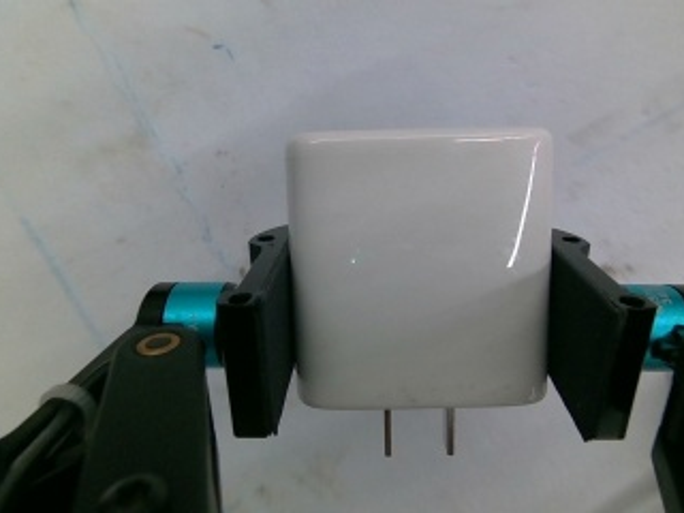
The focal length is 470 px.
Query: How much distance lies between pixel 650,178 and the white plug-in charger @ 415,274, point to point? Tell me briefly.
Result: Just about 121 mm.
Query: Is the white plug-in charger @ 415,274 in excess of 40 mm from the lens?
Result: yes
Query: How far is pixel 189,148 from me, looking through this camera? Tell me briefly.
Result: Estimated at 159 mm.
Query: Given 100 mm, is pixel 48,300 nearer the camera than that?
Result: no
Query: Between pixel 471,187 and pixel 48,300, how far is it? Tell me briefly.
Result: Around 151 mm, point to point.
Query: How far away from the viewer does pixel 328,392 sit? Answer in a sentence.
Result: It's roughly 92 mm from the lens.
